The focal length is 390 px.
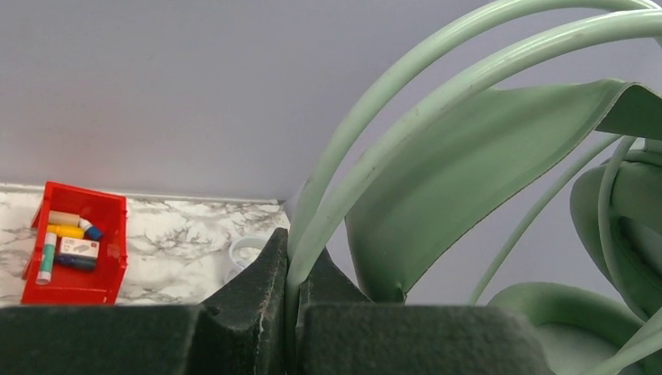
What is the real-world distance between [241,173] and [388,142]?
2.739ft

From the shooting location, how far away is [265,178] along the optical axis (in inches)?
37.97

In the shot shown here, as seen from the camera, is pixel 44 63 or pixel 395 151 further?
pixel 44 63

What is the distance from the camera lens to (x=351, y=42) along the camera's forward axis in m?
0.70

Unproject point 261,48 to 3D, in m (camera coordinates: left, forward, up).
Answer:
(0.113, 0.626, 0.225)

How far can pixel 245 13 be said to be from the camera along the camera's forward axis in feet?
1.84

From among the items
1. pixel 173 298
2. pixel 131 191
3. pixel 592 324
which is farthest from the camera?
pixel 131 191

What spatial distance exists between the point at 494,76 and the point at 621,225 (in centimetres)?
12.9

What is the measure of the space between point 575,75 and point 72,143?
0.85 meters

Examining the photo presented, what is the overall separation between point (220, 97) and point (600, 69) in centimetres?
63.5

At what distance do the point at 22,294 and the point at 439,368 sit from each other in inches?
27.41

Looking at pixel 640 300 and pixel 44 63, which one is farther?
pixel 44 63

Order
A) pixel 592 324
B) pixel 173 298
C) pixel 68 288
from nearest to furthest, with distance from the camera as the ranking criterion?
pixel 592 324
pixel 68 288
pixel 173 298

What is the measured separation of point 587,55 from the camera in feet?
2.17

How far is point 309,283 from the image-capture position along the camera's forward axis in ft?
0.30

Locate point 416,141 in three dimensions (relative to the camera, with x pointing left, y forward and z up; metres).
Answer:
(-0.024, 0.110, 0.013)

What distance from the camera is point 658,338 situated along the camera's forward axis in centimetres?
17.3

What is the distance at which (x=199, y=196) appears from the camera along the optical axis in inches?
35.28

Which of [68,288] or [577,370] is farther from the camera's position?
[68,288]

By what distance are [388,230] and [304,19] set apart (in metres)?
0.58

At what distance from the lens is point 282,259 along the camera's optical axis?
0.11 metres

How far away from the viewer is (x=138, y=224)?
2.434 ft

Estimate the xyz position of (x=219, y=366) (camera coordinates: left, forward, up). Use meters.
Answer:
(0.012, 0.041, -0.019)
